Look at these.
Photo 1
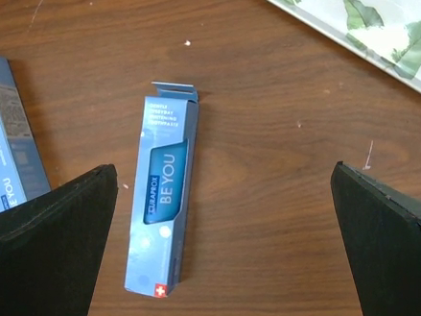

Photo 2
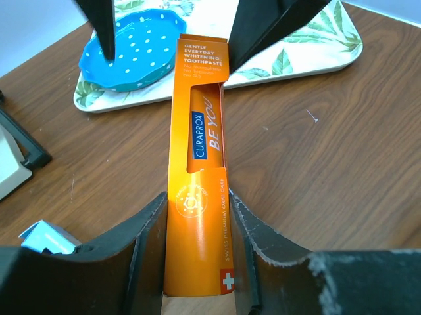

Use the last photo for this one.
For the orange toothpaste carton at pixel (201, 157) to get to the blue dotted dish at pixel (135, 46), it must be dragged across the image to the left.
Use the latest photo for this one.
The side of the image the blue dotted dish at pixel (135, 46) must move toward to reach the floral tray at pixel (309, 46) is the right.
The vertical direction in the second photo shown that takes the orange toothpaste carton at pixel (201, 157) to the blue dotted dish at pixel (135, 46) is up.
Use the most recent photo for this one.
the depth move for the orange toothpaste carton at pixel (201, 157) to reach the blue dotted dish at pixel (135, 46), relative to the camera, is farther
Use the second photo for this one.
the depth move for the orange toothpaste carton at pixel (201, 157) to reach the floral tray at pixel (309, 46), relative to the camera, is farther
